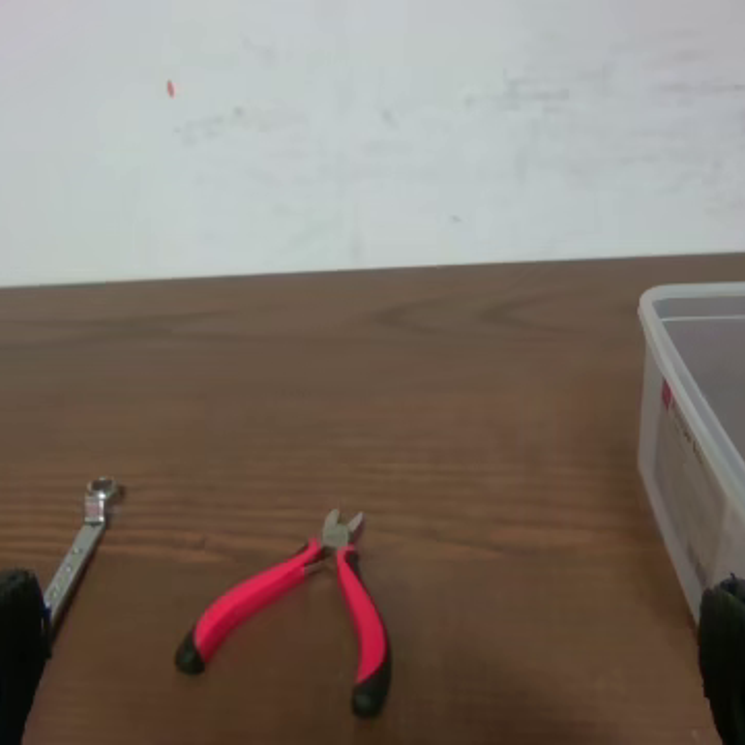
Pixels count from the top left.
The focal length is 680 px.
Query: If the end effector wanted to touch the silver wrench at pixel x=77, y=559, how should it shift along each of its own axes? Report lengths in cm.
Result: left 14.5, then down 15.2, then forward 18.0
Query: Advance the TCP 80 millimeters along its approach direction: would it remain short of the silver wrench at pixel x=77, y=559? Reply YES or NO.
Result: YES
